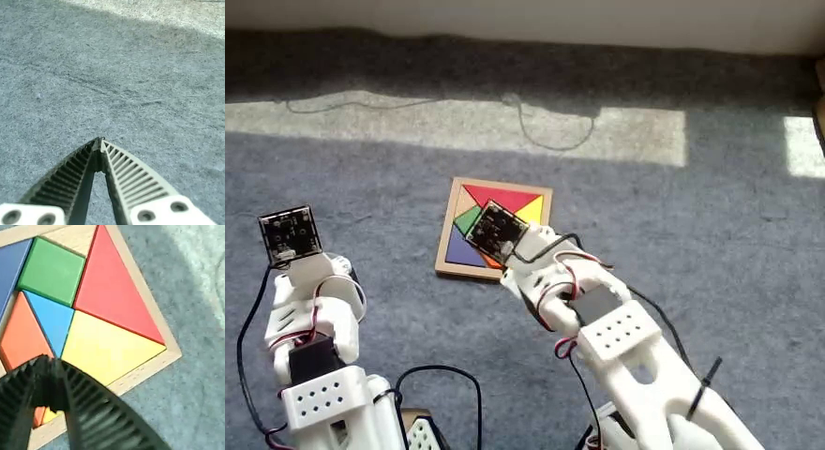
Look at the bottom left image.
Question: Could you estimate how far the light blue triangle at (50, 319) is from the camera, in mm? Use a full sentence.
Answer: The camera sees the light blue triangle at (50, 319) at a depth of 192 mm.

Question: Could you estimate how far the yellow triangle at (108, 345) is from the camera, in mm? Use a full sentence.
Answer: The camera sees the yellow triangle at (108, 345) at a depth of 202 mm.

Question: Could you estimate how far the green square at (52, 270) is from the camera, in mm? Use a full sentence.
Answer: The camera sees the green square at (52, 270) at a depth of 201 mm.

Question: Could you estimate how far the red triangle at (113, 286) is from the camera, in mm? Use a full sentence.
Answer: The camera sees the red triangle at (113, 286) at a depth of 214 mm.

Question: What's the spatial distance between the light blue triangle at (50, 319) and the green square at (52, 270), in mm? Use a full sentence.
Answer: Measured point to point, the light blue triangle at (50, 319) and the green square at (52, 270) are 31 mm apart.

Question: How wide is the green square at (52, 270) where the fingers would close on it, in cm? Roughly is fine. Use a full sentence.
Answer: To fit around the green square at (52, 270), the fingers should spread 4 cm.

